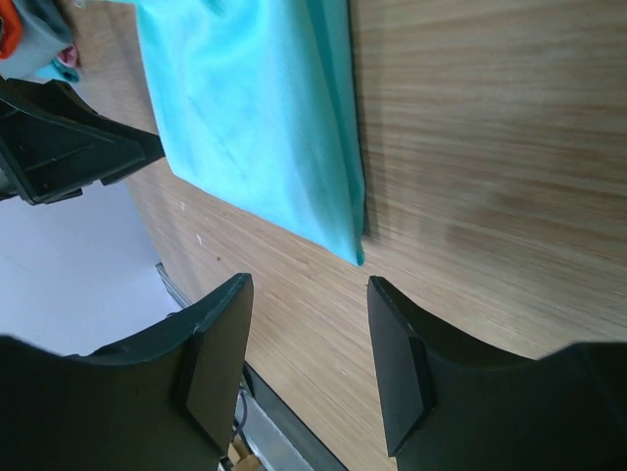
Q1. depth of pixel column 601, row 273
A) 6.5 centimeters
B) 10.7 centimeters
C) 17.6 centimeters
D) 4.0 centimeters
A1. B)

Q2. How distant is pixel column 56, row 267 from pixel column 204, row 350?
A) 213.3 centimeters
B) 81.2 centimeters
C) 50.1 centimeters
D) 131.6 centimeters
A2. B)

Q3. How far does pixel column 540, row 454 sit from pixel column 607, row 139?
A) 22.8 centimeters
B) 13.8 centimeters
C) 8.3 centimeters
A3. C)

